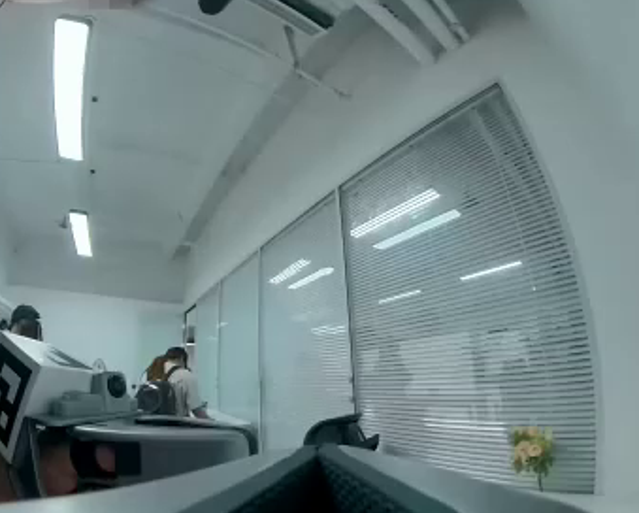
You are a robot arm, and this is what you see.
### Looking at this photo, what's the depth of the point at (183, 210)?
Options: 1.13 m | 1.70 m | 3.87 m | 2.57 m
3.87 m

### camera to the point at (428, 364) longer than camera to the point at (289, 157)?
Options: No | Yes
No

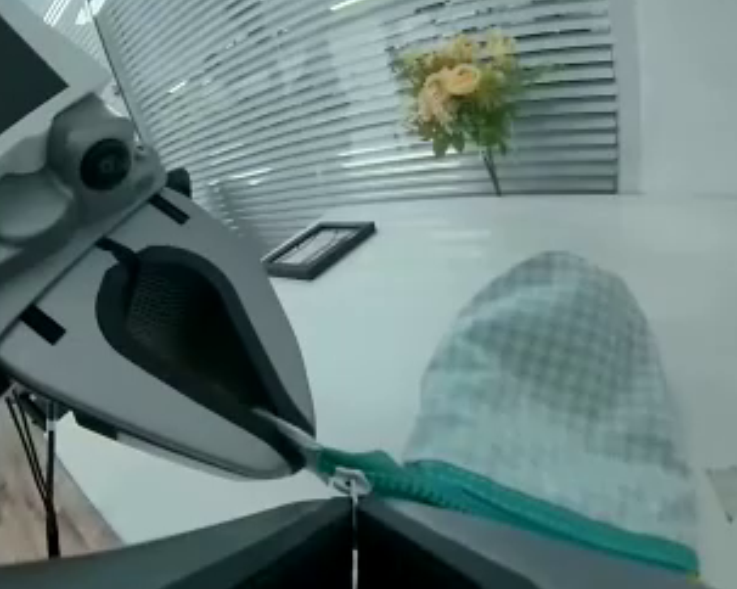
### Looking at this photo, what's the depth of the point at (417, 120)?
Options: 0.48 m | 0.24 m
0.48 m

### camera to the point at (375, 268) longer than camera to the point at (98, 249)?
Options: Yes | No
Yes

